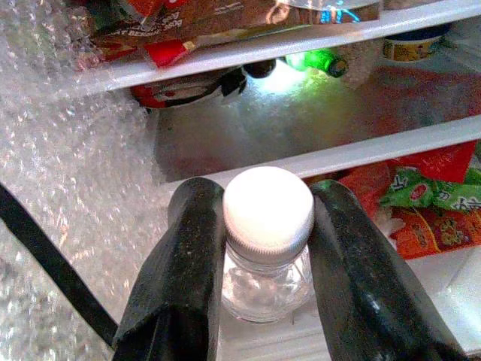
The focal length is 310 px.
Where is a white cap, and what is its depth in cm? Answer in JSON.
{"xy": [267, 201], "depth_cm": 8.6}
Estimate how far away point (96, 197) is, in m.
0.15
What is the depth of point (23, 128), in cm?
12.7
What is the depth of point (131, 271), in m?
0.16
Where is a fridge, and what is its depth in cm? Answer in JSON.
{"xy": [95, 165], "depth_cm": 15.8}
